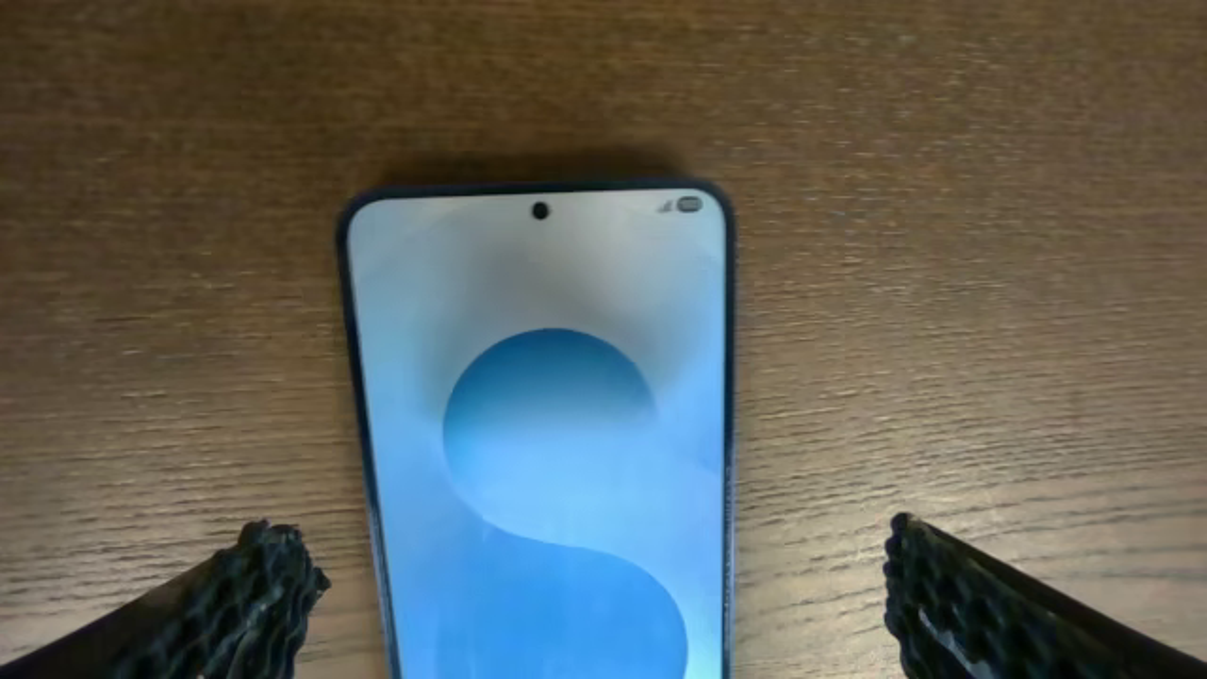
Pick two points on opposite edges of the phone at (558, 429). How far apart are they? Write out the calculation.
Real span ≈ 7.6 cm
Edges: (361, 429), (730, 429)
Apparent span = 730 - 361 = 369 px
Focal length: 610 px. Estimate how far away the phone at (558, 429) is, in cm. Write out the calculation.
Depth = focal length * real span / apparent span = 610 * 7.6 / 369 = 12.6 cm
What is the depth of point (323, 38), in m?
0.11
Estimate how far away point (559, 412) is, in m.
0.12
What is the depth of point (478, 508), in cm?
12.7
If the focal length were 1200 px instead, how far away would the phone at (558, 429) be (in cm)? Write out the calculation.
Depth = focal length * real span / apparent span = 1200 * 7.6 / 369 = 24.7 cm
